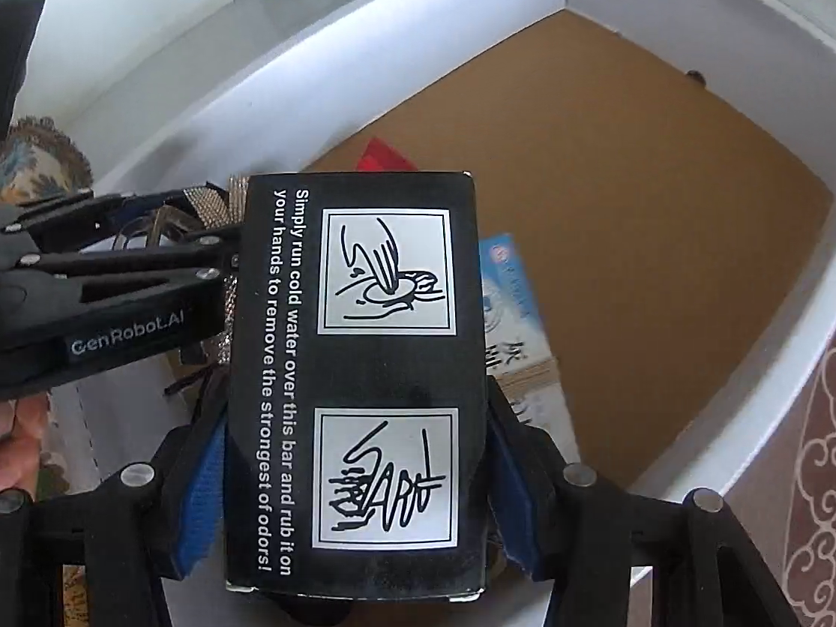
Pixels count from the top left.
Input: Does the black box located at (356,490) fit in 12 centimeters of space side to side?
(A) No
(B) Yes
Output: (B) Yes
